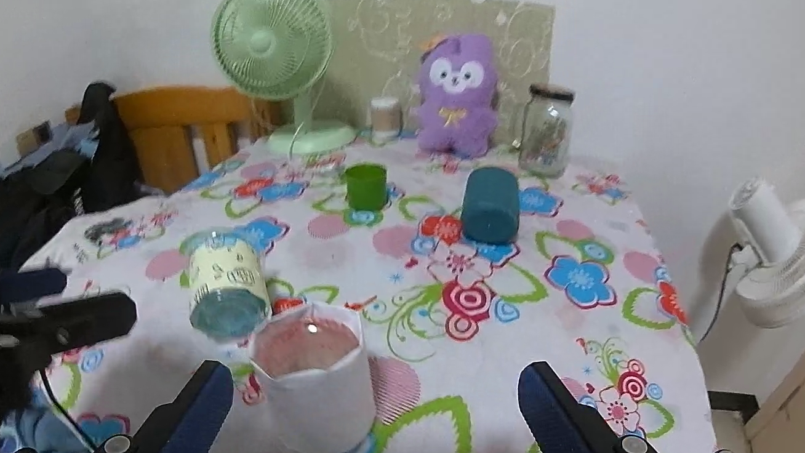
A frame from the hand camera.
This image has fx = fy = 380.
Out of the purple plush toy at x=456, y=94 and the teal cup at x=492, y=205, which one is the farther away?
The purple plush toy.
Let's figure out how wide the small green cup at x=365, y=186 is.
Roughly 2.0 in.
Ranking the green desk fan at x=279, y=57 and the pale yellow patterned cup at x=227, y=285 by distance from the camera, which comes out farther?
The green desk fan.
Quick one: depth of the flowered cloth at x=500, y=365?
Roughly 10.7 in.
Quick check: how far is the flowered cloth at x=500, y=365 from the teal cup at x=492, y=205?
Roughly 6.9 in.
